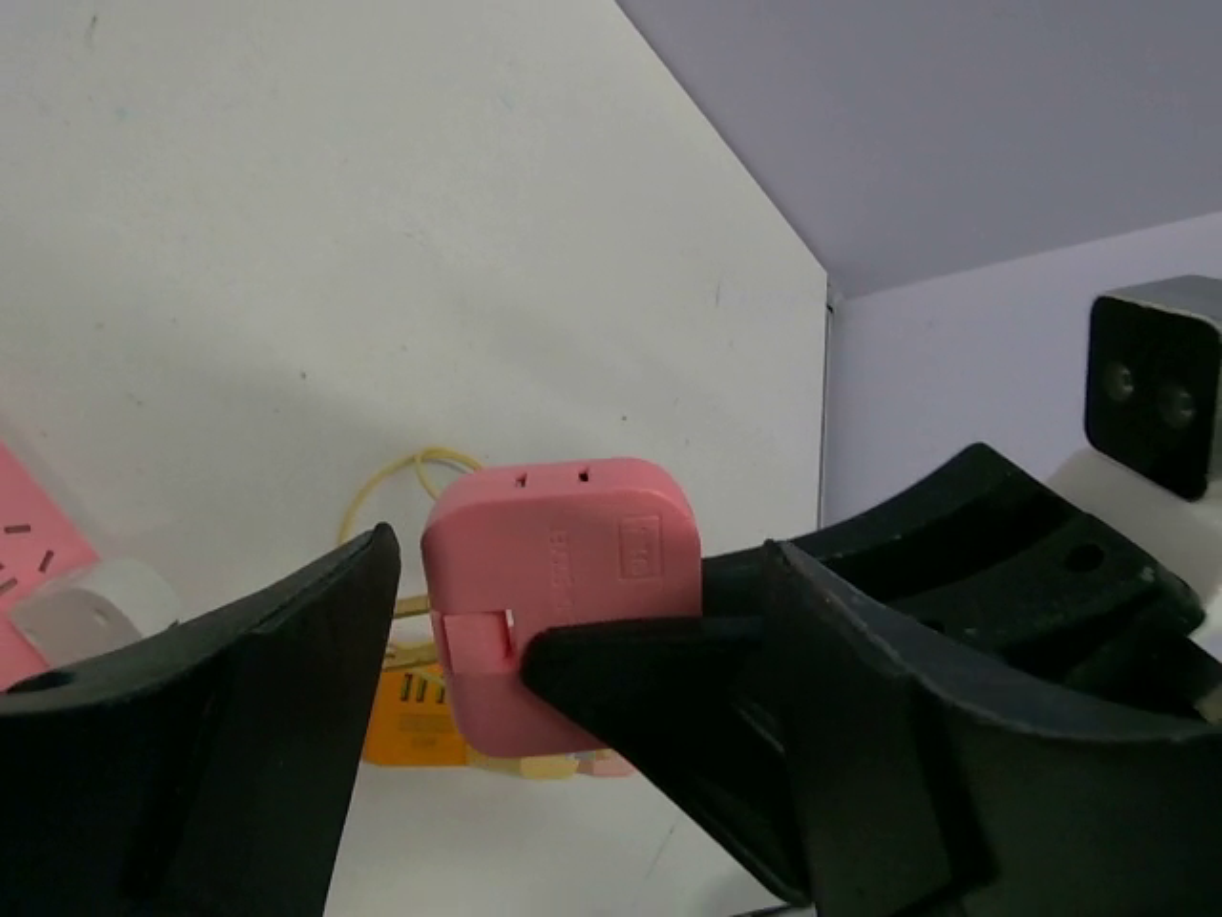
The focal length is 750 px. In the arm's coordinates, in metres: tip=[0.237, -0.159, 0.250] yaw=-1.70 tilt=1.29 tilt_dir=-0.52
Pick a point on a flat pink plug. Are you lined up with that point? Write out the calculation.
Flat pink plug: pixel (554, 554)
Going straight down, the gripper lands at: (578, 552)
Gap right in the picture ~ -0.001 m
Gap up in the picture ~ 0.000 m
Picture right, in the arm's axes = (cos(yaw), sin(yaw)) = (cos(-1.70), sin(-1.70)) = (-0.129, -0.992)
Picture up, in the arm's axes = (-sin(yaw), cos(yaw)) = (0.992, -0.129)
Move = gap right * picture right + gap up * picture up = -0.001 * (-0.129, -0.992) + 0.000 * (0.992, -0.129) = (0.000, 0.001) m
Goal = tip + move = (0.237, -0.159) + (0.000, 0.001) = (0.237, -0.158) m
Length of the move = sqrt(0.000**2 + 0.001**2) = 0.001 m
Lined up (within 0.02 m)? 0.001 < 0.02, so yes
